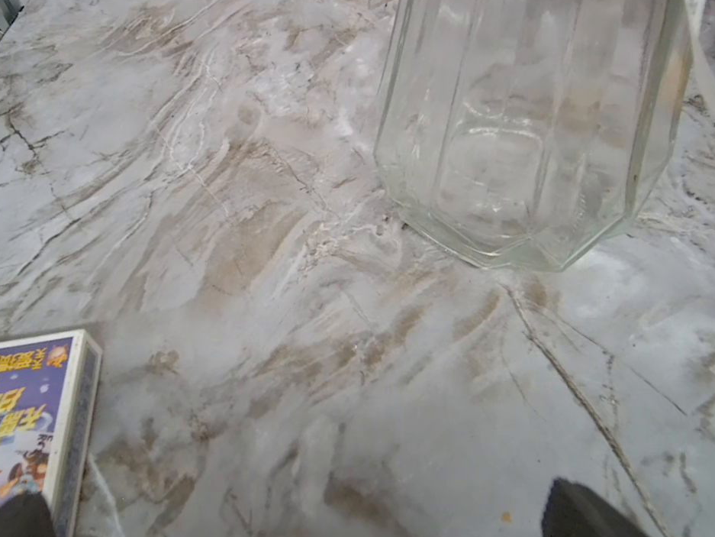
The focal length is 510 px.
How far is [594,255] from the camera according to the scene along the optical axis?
22.5cm

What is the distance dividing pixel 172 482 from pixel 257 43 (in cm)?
26.5

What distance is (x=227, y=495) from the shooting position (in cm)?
17.7

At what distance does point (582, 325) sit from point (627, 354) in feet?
0.05

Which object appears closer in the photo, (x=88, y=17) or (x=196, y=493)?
(x=196, y=493)

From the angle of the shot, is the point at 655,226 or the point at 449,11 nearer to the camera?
the point at 449,11

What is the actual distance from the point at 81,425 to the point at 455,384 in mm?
138

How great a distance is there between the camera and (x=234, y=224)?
0.24 meters

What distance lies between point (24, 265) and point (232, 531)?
6.26 inches

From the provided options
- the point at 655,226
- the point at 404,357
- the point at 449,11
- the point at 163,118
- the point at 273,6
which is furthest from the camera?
the point at 273,6

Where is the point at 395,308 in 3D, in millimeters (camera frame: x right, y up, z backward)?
(14, -15, -214)

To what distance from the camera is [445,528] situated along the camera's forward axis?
0.17 meters

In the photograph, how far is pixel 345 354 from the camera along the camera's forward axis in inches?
8.04

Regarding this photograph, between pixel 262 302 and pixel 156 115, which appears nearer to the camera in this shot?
pixel 262 302

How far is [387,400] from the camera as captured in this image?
19.4 cm

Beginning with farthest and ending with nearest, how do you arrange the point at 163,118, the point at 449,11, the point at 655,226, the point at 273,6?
the point at 273,6 → the point at 163,118 → the point at 655,226 → the point at 449,11

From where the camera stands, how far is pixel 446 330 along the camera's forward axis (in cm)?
20.8

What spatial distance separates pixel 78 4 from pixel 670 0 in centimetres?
42.2

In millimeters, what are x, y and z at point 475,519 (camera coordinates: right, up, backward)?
(35, -72, -172)

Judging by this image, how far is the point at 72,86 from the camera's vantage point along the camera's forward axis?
318 millimetres

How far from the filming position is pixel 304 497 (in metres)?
0.18

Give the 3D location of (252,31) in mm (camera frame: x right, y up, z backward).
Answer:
(-75, 156, -344)
